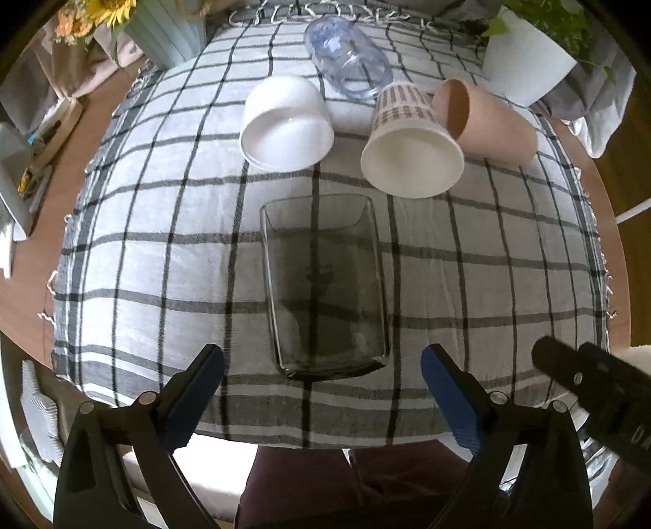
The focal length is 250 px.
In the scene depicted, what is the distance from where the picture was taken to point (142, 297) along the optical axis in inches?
6.66

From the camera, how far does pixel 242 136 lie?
0.14 m

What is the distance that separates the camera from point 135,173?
7.57 inches

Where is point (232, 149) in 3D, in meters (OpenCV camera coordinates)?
(-0.082, -0.116, 0.197)

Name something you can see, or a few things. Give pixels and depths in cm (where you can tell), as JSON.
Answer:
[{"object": "checked cloth", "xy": [162, 252], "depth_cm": 17.7}, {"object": "clear bluish plastic cup", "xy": [348, 56]}, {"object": "patterned paper cup", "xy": [411, 142], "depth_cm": 14.1}, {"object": "pink cup", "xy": [483, 120], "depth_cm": 14.5}, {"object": "smoky clear glass cup", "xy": [325, 285]}, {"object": "white cup", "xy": [287, 123], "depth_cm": 14.6}]

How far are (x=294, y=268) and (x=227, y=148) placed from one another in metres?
0.13

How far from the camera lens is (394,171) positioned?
17.4 centimetres

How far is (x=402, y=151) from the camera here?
15.3cm

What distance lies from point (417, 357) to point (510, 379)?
102 mm

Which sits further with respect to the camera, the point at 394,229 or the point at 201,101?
the point at 201,101

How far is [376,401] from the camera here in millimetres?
157

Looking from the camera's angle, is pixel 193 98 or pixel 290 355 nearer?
pixel 290 355

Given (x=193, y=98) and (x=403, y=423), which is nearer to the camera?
(x=403, y=423)

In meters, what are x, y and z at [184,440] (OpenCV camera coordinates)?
(-0.048, 0.057, 0.063)

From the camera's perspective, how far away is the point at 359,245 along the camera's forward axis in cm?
18.0

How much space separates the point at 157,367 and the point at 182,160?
0.19 m

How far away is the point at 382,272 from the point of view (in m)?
0.18

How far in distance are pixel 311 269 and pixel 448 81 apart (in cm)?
21.8
